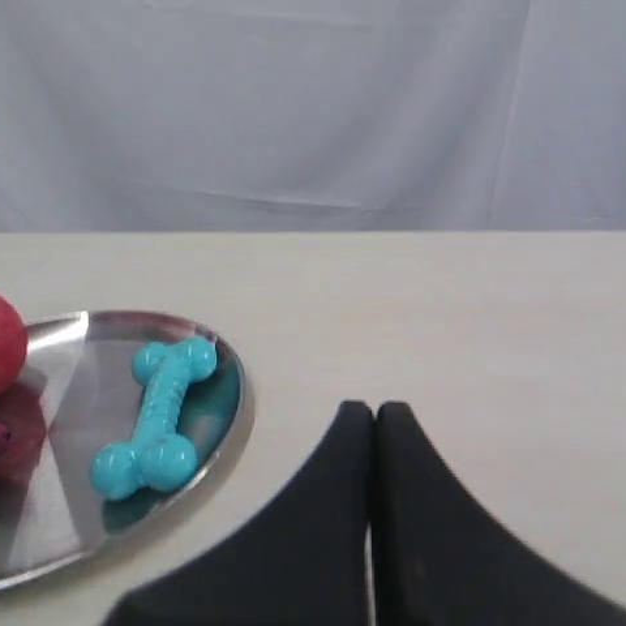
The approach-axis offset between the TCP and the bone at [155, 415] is 25.4 centimetres.
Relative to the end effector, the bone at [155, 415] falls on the left.
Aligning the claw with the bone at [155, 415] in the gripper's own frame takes 12.7 centimetres to the left and 14.4 centimetres down.
